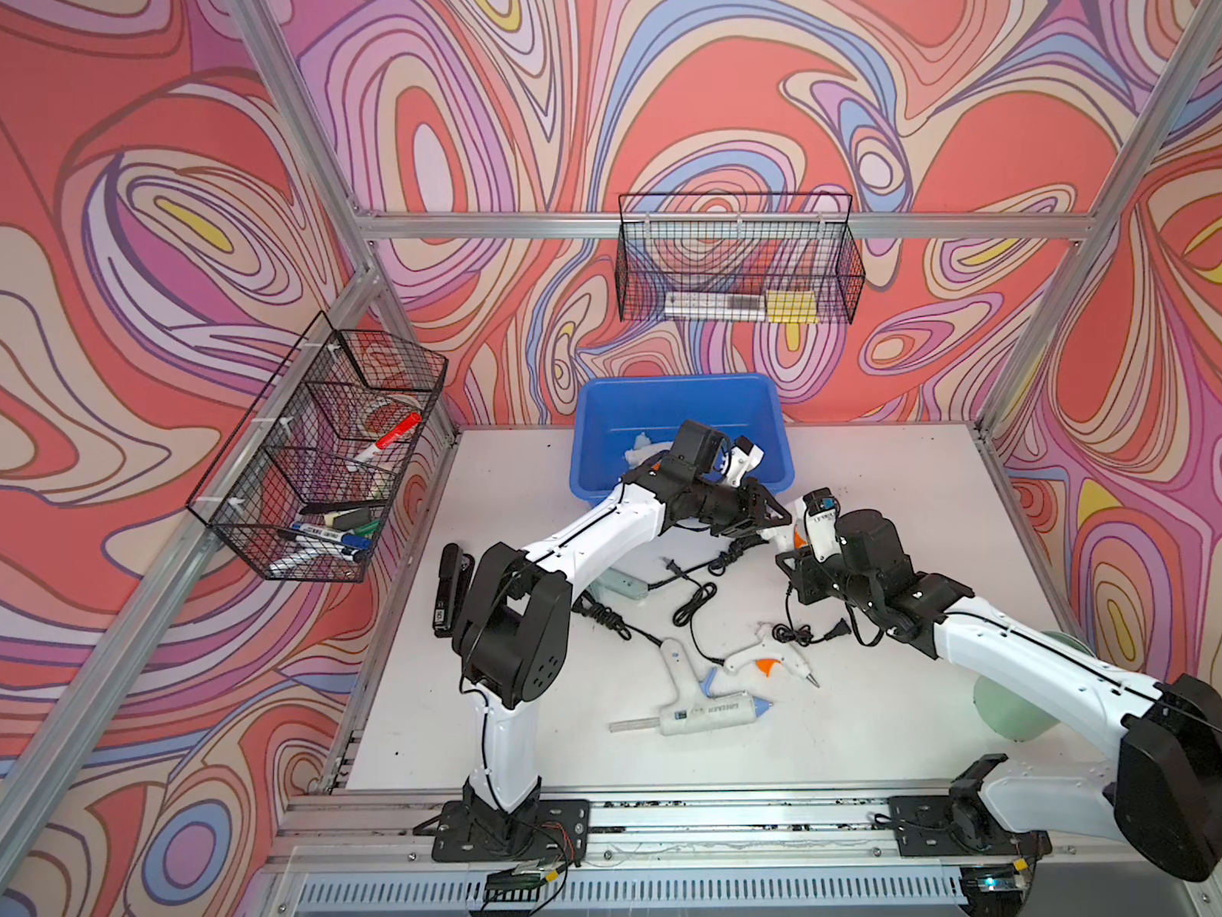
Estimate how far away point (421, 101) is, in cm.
79.6
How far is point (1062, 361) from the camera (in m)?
1.034
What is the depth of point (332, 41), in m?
0.736
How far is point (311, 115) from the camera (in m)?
0.786
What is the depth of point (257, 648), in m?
0.728
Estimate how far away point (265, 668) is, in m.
0.740
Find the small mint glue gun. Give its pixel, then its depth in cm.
(642, 443), 116.3 cm
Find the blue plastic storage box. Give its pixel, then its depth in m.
(618, 410), 1.165 m
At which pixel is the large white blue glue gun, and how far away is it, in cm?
(697, 709), 81.0 cm
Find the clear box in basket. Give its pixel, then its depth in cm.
(679, 305), 83.8 cm
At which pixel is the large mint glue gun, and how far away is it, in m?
(623, 582), 0.960 m
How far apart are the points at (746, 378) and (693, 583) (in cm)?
44.3
